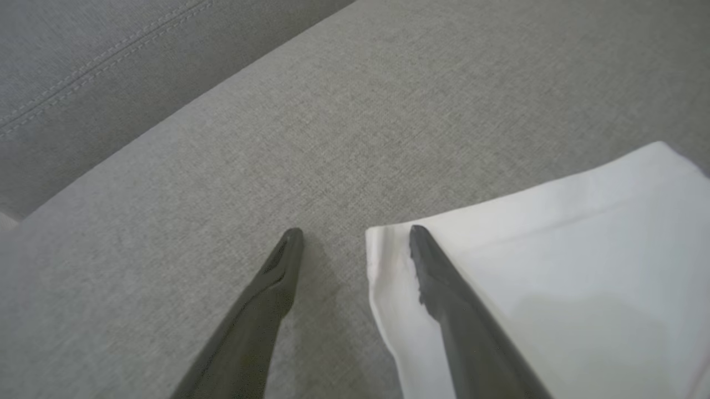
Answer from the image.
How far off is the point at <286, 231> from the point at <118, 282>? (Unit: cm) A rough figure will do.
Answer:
Around 7 centimeters
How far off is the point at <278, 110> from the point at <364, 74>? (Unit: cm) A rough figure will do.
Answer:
Around 5 centimeters
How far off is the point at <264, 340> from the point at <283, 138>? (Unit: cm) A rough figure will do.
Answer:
Around 9 centimeters
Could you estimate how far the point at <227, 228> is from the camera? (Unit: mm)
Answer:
Around 109 millimeters
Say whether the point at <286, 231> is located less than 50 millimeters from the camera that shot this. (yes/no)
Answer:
No
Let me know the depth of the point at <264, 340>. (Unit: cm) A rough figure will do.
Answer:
Around 7 centimeters
